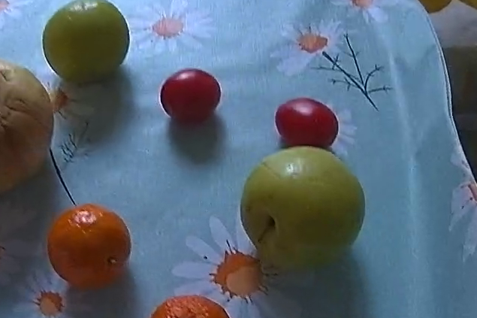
Q: What depth would a depth sensor at the camera report for the apple @ <300, 200> (millimetres)?
A: 181 mm
Q: How wide is the apple @ <300, 200>, for grasping purposes (millimetres)?
A: 53 mm
